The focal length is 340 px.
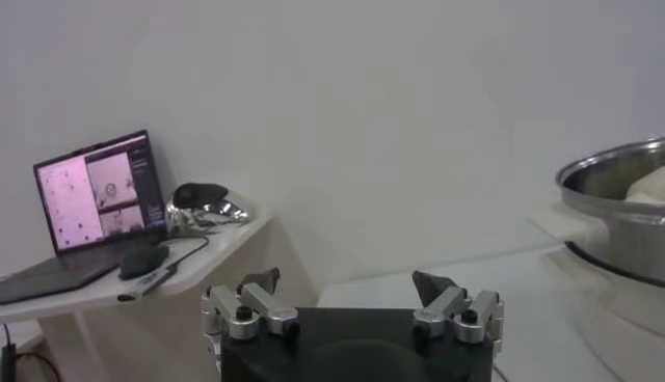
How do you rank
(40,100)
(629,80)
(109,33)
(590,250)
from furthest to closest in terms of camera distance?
(40,100), (109,33), (629,80), (590,250)

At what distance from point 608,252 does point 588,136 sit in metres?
0.433

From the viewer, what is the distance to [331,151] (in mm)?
763

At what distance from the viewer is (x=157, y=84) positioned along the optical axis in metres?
0.827

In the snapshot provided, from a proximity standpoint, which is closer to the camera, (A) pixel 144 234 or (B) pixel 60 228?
(A) pixel 144 234

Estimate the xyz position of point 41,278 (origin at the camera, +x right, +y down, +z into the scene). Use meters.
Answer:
(-0.618, 0.174, 0.720)

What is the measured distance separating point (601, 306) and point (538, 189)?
37.6 cm

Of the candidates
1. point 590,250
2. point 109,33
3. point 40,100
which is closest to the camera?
point 590,250

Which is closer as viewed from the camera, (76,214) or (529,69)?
(529,69)

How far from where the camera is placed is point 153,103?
84.0 centimetres

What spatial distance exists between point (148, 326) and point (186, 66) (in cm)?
72.7

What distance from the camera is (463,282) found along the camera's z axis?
2.173 ft

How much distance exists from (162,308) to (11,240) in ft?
1.727

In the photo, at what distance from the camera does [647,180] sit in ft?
1.362

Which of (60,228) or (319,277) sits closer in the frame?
(319,277)

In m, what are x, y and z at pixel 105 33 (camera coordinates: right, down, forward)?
(-0.556, -0.398, 0.830)

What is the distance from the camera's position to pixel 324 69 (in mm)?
732

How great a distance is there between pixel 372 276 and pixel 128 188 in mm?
653

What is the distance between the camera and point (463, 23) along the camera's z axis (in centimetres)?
65.9

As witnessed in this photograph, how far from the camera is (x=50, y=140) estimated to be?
0.927m

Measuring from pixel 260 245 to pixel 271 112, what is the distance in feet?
1.057

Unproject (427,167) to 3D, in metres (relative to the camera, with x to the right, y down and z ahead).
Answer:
(0.201, -0.061, 0.725)

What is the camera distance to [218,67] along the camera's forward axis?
784 mm
